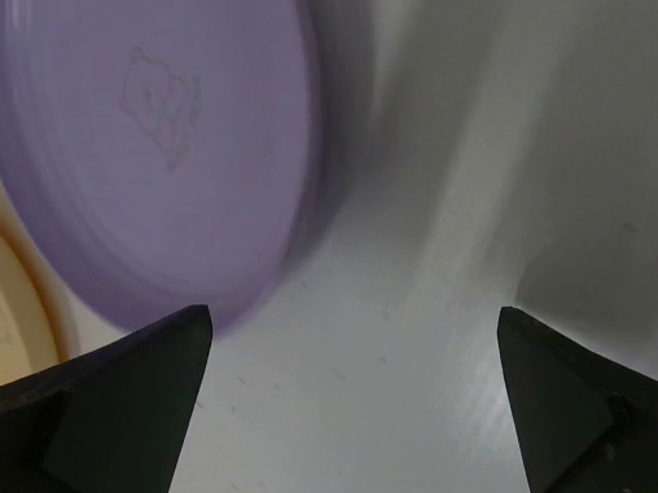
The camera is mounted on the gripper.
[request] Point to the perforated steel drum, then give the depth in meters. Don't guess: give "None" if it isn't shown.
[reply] None
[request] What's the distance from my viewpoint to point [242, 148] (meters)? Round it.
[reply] 0.20 metres
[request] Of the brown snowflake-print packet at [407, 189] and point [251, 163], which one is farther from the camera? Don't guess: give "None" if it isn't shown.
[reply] None
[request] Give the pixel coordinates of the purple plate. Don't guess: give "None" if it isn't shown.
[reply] [140, 117]
